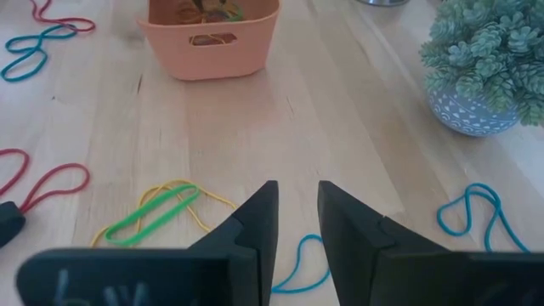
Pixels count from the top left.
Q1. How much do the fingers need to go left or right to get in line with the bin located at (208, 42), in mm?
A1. 75mm left

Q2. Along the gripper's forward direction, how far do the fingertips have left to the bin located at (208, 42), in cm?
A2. 20cm

